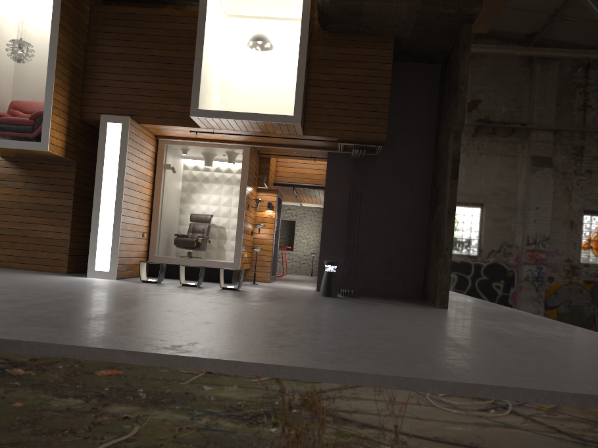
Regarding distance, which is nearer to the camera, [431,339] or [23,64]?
[431,339]

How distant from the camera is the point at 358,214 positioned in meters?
11.8

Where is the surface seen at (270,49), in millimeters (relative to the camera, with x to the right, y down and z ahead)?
(-548, -3371, 11439)

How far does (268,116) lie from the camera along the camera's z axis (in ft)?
34.3

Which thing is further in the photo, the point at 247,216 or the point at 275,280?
the point at 275,280

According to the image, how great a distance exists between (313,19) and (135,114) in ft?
12.9

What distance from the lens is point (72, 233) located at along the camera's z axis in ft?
38.0

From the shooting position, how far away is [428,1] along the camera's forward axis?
9.92 metres

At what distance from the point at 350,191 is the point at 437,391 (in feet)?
25.6

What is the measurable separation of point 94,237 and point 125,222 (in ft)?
2.06

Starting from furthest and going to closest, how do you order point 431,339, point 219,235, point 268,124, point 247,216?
point 219,235, point 247,216, point 268,124, point 431,339

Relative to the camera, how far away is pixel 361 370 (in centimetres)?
397

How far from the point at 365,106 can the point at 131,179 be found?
4.74m

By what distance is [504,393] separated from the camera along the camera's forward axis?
151 inches

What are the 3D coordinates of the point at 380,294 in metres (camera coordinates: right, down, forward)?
(1.75, 1.51, 12.47)

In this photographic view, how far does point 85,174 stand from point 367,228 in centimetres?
599

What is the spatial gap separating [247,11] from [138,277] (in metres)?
5.92

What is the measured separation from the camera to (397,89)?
12709 millimetres

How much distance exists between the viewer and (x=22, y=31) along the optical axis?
11794 millimetres

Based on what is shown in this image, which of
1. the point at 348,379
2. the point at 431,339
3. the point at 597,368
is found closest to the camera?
the point at 348,379

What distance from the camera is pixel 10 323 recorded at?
4.71m

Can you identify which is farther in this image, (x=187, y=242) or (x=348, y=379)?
(x=187, y=242)

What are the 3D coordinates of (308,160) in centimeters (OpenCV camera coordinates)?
(25, -169, 1573)
